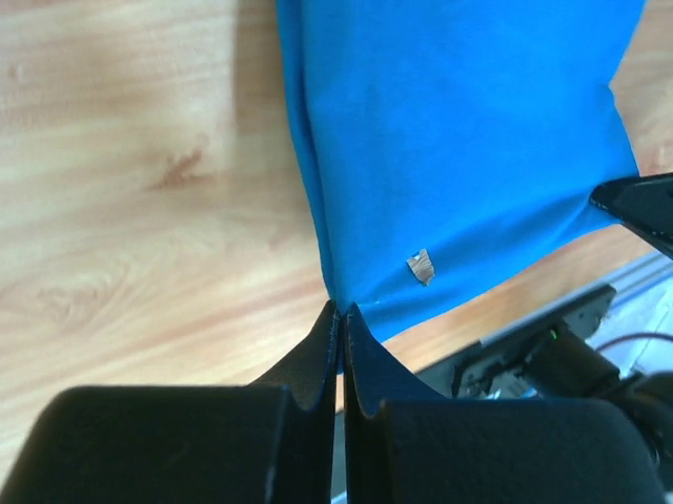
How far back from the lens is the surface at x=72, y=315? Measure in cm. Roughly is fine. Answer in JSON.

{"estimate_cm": 16}

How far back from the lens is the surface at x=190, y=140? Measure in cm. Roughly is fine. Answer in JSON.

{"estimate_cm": 15}

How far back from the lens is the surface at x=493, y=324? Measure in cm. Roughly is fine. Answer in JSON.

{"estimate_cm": 34}

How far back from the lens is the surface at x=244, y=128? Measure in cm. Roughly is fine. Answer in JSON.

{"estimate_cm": 15}

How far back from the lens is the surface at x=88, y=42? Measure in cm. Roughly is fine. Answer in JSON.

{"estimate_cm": 12}

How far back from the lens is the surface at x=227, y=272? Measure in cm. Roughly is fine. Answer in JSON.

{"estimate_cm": 19}

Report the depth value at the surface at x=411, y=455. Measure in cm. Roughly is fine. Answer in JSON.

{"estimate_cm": 3}

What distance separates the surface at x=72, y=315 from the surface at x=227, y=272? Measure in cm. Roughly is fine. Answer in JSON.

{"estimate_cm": 6}

